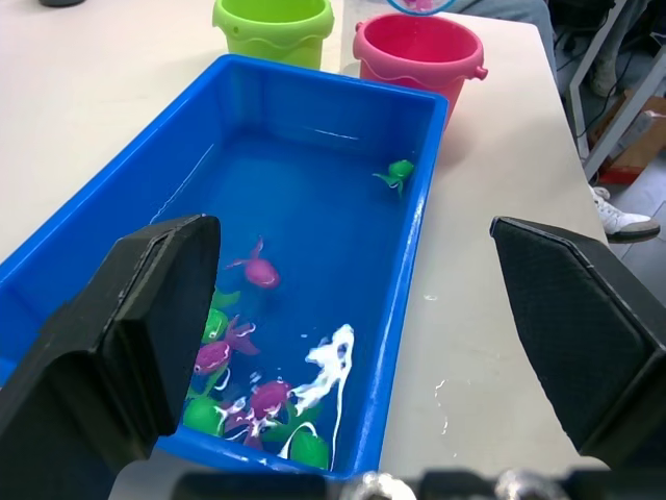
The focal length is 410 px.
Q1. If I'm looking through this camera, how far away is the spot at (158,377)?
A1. Estimated at 63 mm.

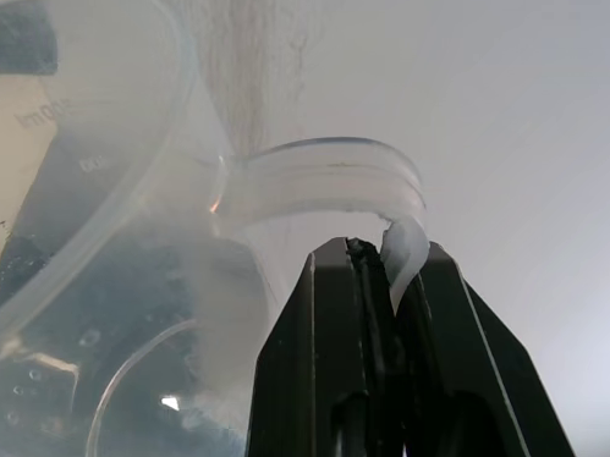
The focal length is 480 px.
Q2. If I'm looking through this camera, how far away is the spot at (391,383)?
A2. Estimated at 61 mm.

